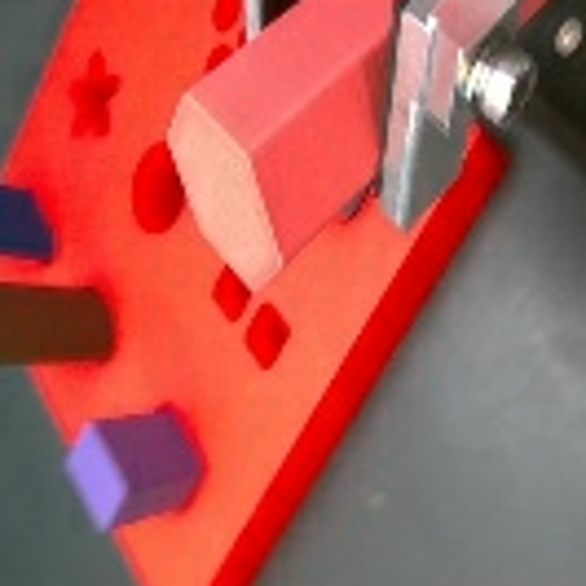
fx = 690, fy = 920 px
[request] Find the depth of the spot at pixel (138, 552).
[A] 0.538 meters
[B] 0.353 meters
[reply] B
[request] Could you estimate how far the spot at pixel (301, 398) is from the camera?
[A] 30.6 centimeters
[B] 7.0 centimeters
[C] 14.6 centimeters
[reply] A
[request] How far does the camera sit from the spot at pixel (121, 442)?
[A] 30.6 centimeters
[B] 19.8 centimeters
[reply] A
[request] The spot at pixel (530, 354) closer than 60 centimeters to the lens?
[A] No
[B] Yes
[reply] B
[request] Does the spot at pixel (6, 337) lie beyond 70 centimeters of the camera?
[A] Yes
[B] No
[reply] B
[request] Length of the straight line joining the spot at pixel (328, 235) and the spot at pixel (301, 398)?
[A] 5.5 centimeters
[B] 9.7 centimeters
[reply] A
